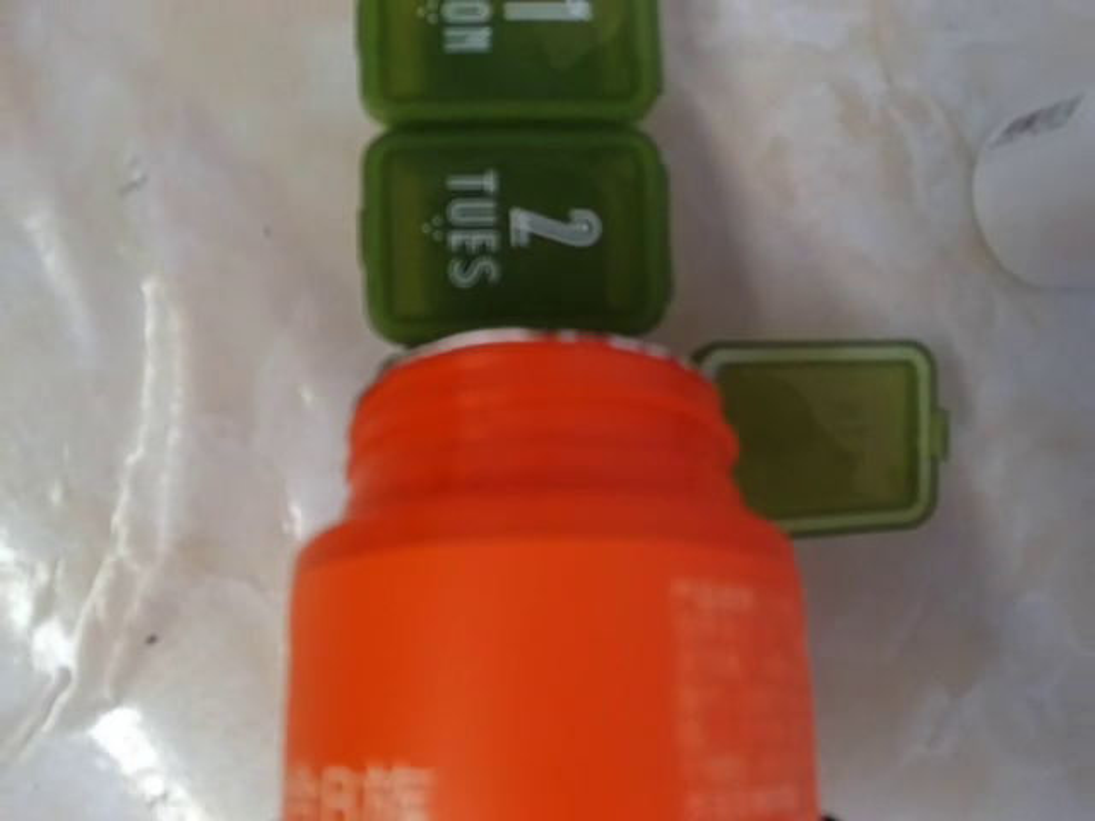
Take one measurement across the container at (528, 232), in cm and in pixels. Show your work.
Physical size ≈ 4.1 cm
Opposite edges: (361, 238), (667, 228)
Apparent size = sqrt((667 - 361)^2 + (238 - 228)^2) = 306 px
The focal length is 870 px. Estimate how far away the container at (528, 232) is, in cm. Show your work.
Distance from the camera = focal length * physical size / apparent size = 870 * 4.1 / 306 = 11.7 cm
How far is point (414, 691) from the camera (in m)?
0.06
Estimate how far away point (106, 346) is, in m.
0.13
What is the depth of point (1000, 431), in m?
0.15
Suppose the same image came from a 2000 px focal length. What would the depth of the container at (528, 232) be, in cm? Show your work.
Distance from the camera = focal length * physical size / apparent size = 2000 * 4.1 / 306 = 26.8 cm
